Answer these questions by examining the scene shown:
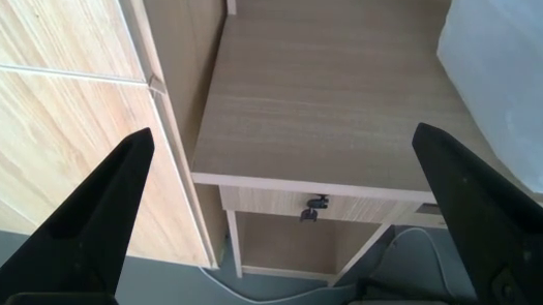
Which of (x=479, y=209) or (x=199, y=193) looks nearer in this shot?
(x=479, y=209)

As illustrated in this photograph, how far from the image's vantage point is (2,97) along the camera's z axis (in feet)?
1.32

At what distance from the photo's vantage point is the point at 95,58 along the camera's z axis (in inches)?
13.07

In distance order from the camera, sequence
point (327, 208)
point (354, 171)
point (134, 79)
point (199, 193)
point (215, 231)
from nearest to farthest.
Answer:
1. point (134, 79)
2. point (354, 171)
3. point (327, 208)
4. point (199, 193)
5. point (215, 231)

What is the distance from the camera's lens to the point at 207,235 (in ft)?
2.57

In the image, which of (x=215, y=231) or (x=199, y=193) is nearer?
(x=199, y=193)

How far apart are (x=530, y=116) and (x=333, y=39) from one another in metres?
0.30

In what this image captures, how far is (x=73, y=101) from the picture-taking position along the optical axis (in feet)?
1.29

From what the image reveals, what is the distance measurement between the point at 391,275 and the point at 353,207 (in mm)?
677

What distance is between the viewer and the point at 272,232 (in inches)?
39.70

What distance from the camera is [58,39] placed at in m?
0.32

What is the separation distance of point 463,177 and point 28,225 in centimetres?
109.3

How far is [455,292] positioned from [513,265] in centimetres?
116.3

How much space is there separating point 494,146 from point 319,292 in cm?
73.3

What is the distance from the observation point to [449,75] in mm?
522

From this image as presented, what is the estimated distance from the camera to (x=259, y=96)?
0.50 m

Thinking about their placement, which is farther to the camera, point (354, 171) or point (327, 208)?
point (327, 208)

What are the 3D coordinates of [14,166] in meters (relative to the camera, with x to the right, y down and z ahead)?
(-0.446, 0.025, 0.564)

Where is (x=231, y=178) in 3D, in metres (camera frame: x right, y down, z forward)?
(-0.052, 0.033, 0.429)

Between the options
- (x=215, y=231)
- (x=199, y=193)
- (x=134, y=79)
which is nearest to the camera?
(x=134, y=79)

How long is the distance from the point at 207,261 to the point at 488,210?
3.014 feet

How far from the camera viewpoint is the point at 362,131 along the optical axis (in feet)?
1.57

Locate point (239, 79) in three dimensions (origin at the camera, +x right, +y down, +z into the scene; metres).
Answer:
(-0.050, -0.111, 0.520)
